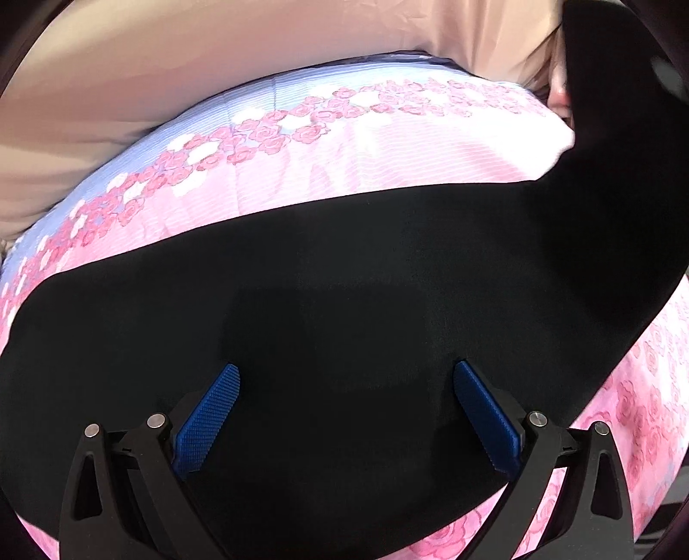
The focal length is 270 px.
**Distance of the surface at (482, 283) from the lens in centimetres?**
It's roughly 13.5 cm from the lens.

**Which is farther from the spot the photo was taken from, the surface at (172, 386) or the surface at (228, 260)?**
The farther one is the surface at (228, 260).

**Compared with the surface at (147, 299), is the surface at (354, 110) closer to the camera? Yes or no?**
No.

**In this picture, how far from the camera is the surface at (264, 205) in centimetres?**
It's about 18.0 cm away.

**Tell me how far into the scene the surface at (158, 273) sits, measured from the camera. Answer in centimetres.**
Estimated at 14.9 cm.

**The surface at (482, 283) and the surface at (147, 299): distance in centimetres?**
It's about 20.8 cm.

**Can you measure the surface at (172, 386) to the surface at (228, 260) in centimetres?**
Around 8.3 cm.

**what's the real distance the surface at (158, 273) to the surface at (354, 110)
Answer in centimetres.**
Looks like 25.1 cm.

